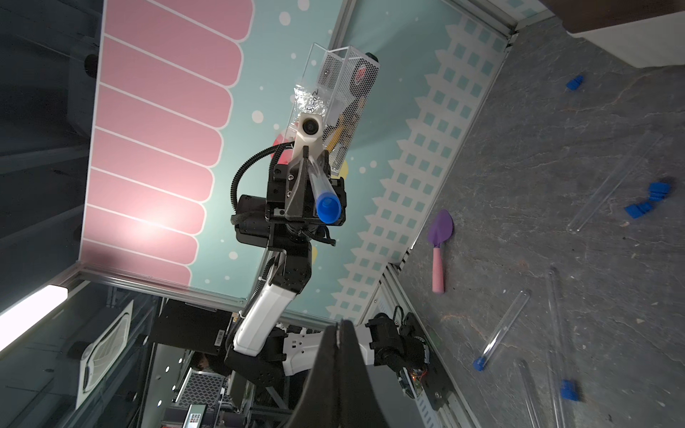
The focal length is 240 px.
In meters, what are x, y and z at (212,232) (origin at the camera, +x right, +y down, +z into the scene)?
(-0.385, 0.072, 0.742)

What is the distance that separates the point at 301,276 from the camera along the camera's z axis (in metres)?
0.395

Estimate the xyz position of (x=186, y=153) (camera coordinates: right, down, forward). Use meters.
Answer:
(-0.416, -0.139, 0.662)

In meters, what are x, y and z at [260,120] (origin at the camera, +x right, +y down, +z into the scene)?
(-0.211, -0.225, 0.662)

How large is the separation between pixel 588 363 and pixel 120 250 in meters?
1.060

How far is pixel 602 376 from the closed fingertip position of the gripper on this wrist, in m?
0.414

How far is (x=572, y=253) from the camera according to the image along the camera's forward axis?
364 mm

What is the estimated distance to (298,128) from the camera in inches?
12.78

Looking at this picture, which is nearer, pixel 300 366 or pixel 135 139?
pixel 300 366

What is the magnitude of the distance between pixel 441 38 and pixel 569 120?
0.391m

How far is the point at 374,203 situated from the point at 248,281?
49.1 centimetres

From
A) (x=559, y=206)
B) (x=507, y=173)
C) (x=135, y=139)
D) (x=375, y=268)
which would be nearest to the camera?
(x=559, y=206)

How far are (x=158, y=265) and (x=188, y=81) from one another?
0.520 meters

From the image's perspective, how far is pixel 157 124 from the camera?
630mm

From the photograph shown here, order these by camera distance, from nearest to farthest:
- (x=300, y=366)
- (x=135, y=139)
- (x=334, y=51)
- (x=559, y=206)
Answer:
(x=300, y=366) → (x=559, y=206) → (x=334, y=51) → (x=135, y=139)

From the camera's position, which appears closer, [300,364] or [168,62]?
[300,364]

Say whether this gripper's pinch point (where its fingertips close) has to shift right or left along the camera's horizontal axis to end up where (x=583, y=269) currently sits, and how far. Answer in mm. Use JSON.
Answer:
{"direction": "right", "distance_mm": 356}

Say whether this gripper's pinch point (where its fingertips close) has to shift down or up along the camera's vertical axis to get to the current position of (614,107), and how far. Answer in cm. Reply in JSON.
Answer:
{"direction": "up", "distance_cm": 19.2}

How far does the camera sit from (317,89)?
57.8cm

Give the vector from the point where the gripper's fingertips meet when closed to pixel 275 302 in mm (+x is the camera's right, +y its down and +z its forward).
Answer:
(-107, 103, 322)

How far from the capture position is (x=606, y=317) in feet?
1.017

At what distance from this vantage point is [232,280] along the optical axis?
31.63 inches

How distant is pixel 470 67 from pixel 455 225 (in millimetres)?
433

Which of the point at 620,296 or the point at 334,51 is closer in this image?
the point at 620,296

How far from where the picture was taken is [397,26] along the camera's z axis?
24.93 inches

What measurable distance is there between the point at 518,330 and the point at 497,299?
2.30 inches

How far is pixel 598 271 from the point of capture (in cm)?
33.0
